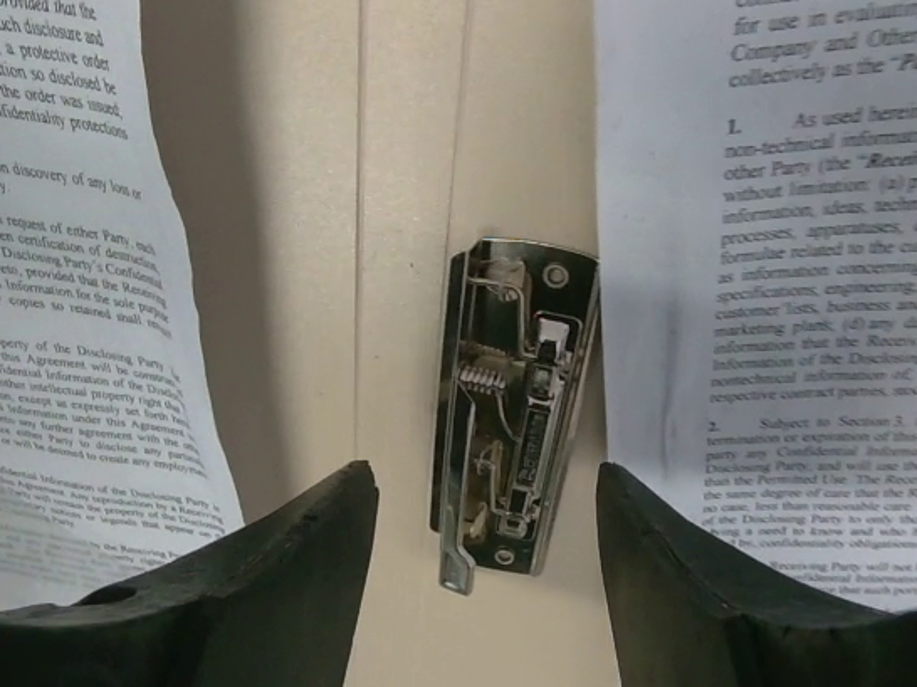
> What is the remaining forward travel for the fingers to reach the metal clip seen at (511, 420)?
2 cm more.
